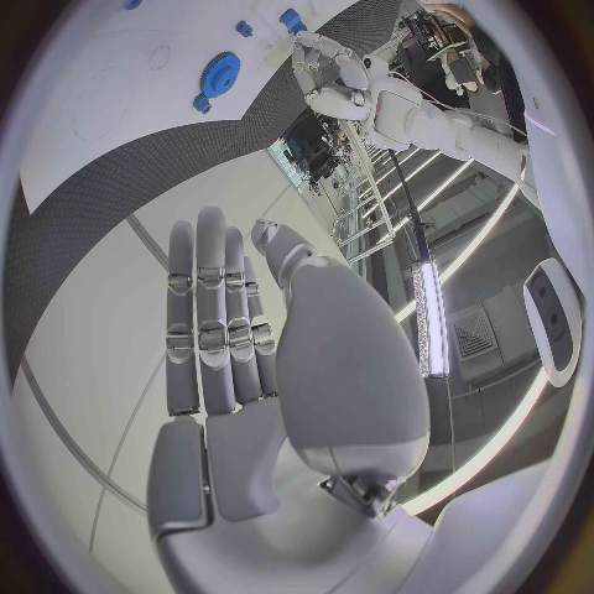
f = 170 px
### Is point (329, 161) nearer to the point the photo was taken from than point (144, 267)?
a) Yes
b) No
b

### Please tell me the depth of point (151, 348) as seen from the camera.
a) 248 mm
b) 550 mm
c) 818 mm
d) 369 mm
c

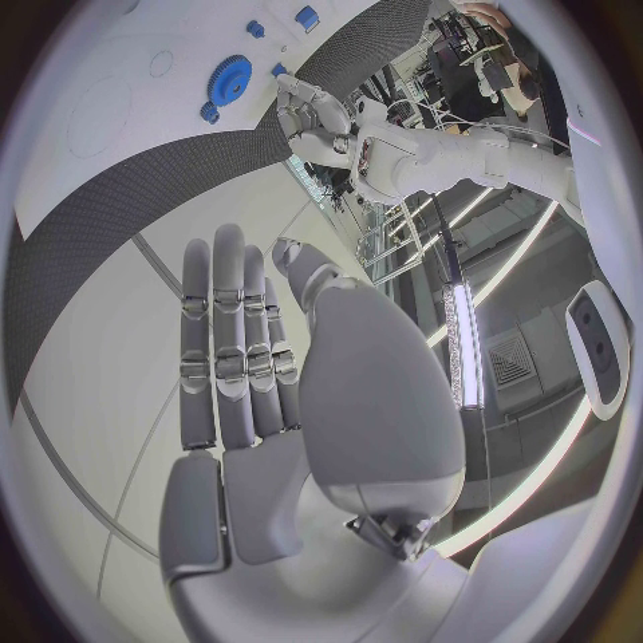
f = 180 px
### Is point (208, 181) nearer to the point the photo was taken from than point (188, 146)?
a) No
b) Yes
a

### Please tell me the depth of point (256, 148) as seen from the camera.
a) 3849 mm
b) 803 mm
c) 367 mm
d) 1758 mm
c

